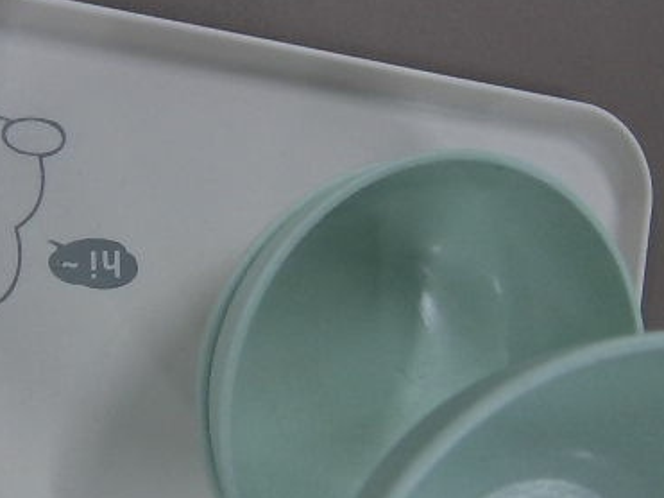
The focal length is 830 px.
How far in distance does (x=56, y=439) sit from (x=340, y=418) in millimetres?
93

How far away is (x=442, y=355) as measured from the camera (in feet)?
0.953

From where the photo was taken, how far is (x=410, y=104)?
299 mm

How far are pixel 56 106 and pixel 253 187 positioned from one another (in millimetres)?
69

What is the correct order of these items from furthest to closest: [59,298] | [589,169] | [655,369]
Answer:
1. [589,169]
2. [59,298]
3. [655,369]

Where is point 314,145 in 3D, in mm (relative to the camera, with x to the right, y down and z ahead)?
(-6, -35, 287)

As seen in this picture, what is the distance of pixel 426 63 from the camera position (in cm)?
30.4

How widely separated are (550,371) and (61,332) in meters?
0.154

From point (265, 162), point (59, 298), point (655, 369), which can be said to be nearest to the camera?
point (655, 369)

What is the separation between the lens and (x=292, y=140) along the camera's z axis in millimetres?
284

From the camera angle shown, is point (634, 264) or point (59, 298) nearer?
point (59, 298)

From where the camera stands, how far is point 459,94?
0.305m

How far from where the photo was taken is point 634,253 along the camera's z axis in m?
0.336

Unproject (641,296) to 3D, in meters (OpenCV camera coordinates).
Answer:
(0.120, 0.019, 0.338)

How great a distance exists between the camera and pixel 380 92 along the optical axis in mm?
295

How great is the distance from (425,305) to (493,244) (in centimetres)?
3.1

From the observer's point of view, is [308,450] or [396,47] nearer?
[308,450]

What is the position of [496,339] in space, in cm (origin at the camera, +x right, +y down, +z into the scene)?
(5.6, 3.1, 29.0)

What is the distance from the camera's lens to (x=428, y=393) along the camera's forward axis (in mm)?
289

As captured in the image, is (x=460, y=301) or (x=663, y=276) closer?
(x=460, y=301)

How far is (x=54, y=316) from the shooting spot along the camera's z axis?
255 millimetres

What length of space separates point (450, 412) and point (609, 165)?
7.32 inches

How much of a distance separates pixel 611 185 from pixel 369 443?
5.45 inches
